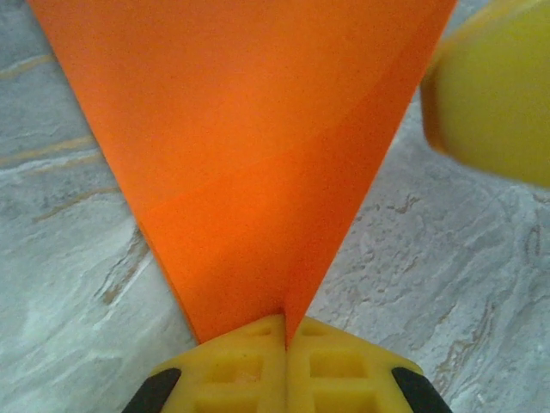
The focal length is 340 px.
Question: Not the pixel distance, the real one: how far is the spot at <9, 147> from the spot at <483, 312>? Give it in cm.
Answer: 16.9 centimeters.

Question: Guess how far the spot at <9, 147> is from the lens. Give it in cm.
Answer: 6.8 centimeters.

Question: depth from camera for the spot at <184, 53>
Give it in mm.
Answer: 81 millimeters.

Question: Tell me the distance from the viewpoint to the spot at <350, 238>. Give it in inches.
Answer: 4.3 inches.

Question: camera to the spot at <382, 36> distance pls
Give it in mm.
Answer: 107 millimeters.

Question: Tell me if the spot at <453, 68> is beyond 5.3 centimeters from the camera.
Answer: No.

